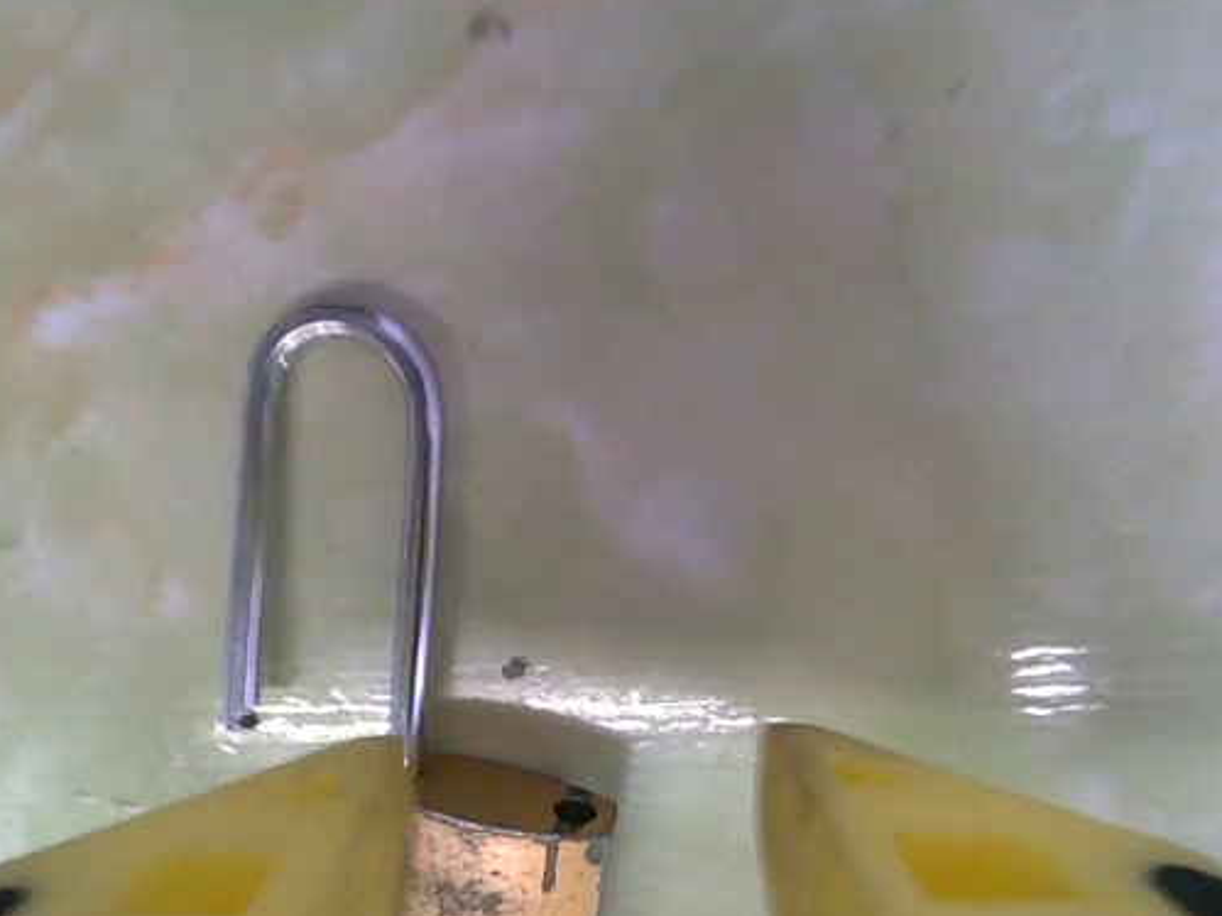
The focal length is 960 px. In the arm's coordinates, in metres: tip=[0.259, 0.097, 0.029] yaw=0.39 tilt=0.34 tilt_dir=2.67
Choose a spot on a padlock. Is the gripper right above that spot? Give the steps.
Padlock: pixel (508, 853)
Spot straight below the gripper: (620, 686)
Offset right in the image: about -0.011 m
Offset up in the image: about -0.014 m
Image right, in the arm's axes = (cos(yaw), sin(yaw)) = (cos(0.39), sin(0.39)) = (0.925, 0.380)
Image up, in the arm's axes = (-sin(yaw), cos(yaw)) = (-0.380, 0.925)
Move = offset right * image right + offset up * image up = -0.011 * (0.925, 0.380) + (-0.014) * (-0.380, 0.925) = (-0.005, -0.017) m
Target = tip + move = (0.259, 0.097) + (-0.005, -0.017) = (0.254, 0.080) m
Distance to move = sqrt((-0.005)^2 + (-0.017)^2) = 0.018 m
Lined up (within 0.02 m)? 0.018 < 0.02, so yes
